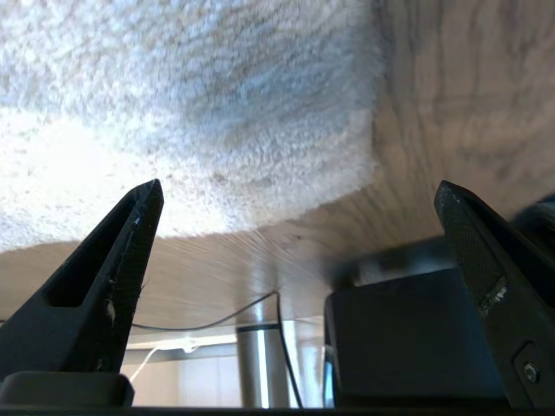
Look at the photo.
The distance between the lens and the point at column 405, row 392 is 334 millimetres.
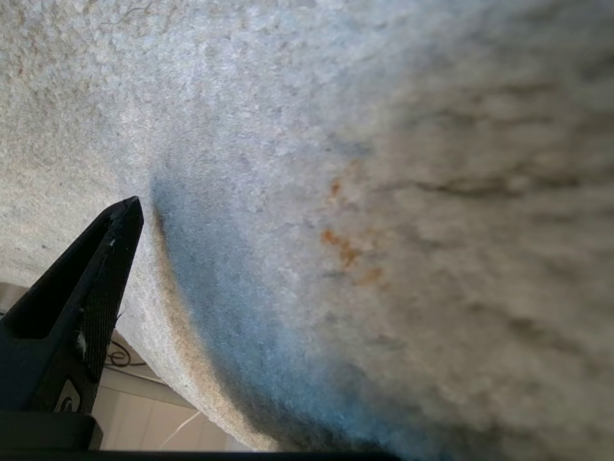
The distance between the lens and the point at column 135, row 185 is 133 millimetres.
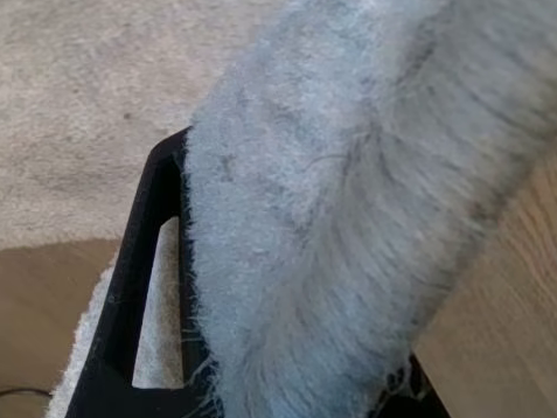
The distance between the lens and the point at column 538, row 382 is 574 millimetres.
